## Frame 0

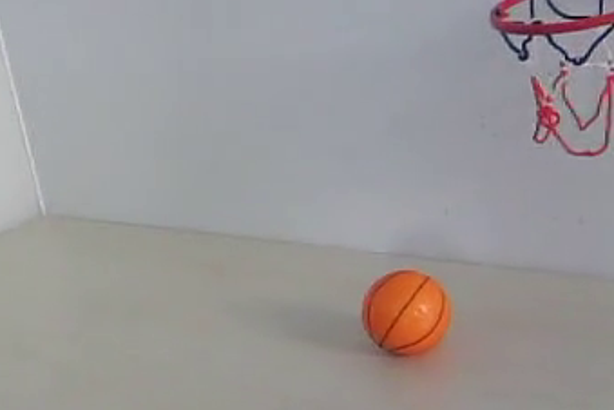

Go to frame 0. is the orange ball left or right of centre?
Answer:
Right.
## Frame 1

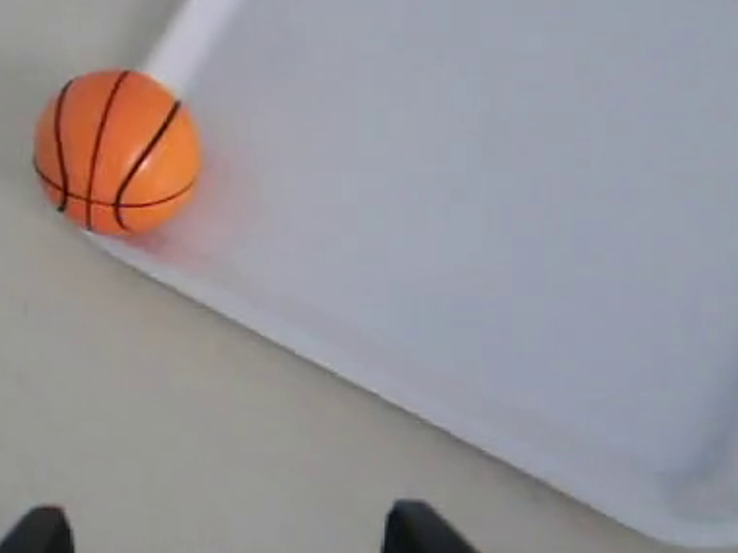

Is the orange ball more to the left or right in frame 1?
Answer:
Left.
